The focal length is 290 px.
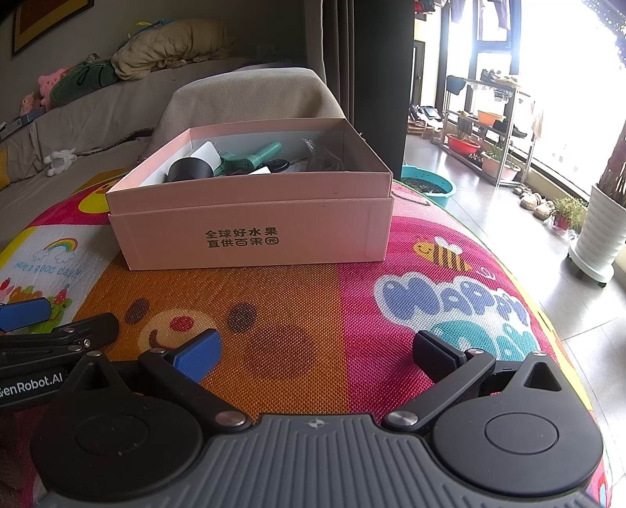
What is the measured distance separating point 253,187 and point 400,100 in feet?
3.153

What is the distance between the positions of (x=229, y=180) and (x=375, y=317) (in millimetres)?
120

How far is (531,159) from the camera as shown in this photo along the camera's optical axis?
5.429ft

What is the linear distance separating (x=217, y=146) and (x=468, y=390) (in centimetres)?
34.8

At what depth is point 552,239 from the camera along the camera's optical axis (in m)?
1.312

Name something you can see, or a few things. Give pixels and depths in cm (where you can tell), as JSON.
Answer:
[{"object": "shelf rack", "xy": [489, 129]}, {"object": "colourful cartoon play mat", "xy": [391, 297], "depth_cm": 18.2}, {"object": "black cylinder", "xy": [190, 170], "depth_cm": 24.9}, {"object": "pink cardboard box", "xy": [250, 230], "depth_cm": 18.6}, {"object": "teal basin", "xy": [430, 188]}, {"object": "white plant pot", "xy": [598, 233]}]

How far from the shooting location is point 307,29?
2.036ft

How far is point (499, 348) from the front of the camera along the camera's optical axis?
0.492 ft

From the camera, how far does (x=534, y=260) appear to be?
1150 mm

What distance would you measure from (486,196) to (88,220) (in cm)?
203.0

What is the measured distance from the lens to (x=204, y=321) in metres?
0.165

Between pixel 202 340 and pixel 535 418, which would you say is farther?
pixel 202 340

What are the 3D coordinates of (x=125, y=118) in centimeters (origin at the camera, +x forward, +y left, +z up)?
(86.0, 74.4, 56.9)

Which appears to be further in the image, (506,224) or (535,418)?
(506,224)

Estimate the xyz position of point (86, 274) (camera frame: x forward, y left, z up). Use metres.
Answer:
(0.196, 0.199, -0.010)

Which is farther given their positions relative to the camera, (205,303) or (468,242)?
(468,242)

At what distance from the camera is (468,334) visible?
0.157 metres

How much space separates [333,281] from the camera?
19.4 cm
